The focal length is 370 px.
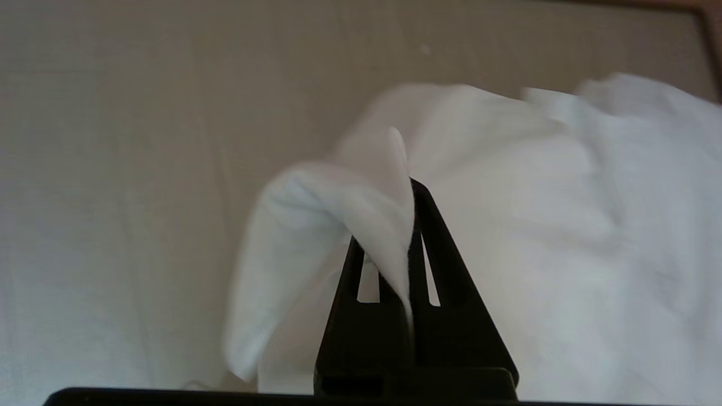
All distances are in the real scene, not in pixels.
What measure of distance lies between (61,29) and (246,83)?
384 mm

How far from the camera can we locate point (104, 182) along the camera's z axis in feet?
2.446

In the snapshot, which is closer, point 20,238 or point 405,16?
point 20,238

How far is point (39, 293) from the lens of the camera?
2.233 ft

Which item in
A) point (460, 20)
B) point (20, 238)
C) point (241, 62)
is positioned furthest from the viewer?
point (460, 20)

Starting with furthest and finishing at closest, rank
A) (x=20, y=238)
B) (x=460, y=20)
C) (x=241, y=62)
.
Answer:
(x=460, y=20)
(x=241, y=62)
(x=20, y=238)

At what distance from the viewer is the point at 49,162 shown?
28.46 inches

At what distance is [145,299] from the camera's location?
2.398ft

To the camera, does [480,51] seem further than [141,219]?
Yes

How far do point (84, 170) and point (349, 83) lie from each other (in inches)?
24.49

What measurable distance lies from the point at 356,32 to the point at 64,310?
2.984ft

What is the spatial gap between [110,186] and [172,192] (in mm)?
116

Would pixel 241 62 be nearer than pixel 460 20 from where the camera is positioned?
Yes

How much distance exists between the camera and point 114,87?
78.1 centimetres

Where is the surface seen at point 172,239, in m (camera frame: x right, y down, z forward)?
(-0.394, 0.071, 0.764)

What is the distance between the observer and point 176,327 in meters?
0.738

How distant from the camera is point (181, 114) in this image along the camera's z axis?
812 mm

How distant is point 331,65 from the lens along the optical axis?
36.92 inches

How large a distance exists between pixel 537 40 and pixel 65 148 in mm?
1304

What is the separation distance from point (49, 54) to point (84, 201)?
319 millimetres

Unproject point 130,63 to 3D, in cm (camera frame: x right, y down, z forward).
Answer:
(-50.7, -31.3, 79.7)

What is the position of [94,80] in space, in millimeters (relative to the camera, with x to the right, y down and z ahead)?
(-566, -265, 770)

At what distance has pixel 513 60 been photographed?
3.667ft
